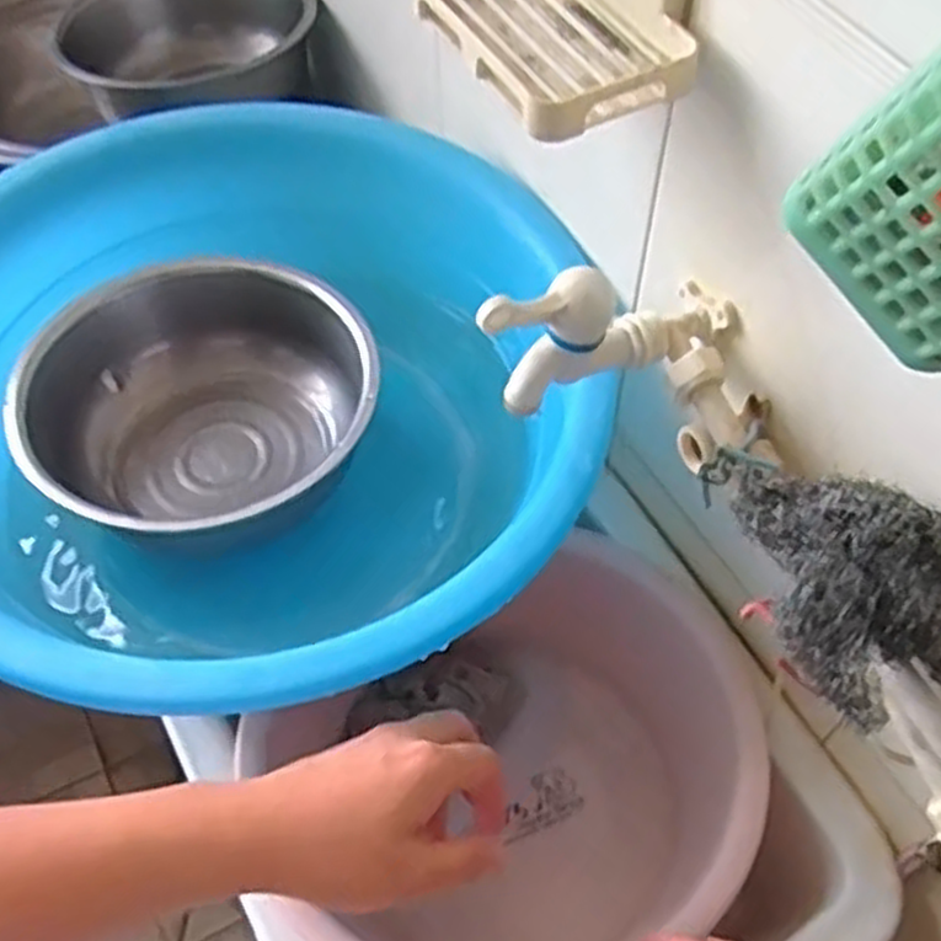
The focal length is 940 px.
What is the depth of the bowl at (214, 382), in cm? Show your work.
Endpoints: (4, 398), (377, 398)
True size ≈ 24.0 cm
Size in the image = 377 − 4 = 373 px
Distance from the camera = focal length × true size / size in the image = 940 × 24.0 / 373 = 60.5 cm
